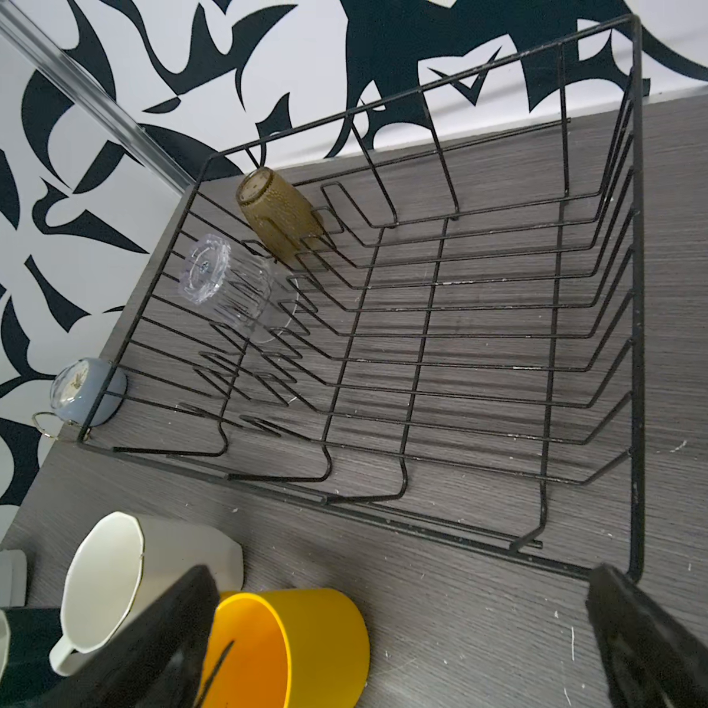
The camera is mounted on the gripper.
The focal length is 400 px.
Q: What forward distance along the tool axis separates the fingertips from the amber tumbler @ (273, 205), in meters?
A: 0.387
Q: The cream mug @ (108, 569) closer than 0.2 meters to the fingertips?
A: no
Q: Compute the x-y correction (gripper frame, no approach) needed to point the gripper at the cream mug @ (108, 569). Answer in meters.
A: left: 0.237; down: 0.201
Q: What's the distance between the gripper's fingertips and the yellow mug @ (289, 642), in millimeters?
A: 175
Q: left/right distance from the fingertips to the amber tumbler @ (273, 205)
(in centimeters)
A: left: 13.4
